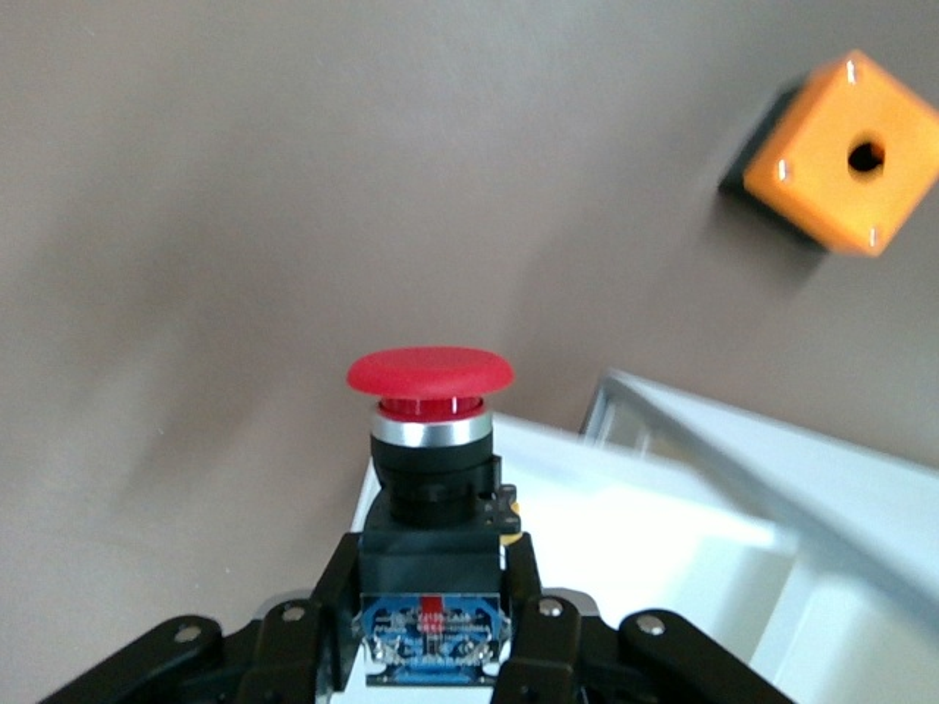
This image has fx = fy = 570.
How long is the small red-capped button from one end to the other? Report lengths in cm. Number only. 3.8
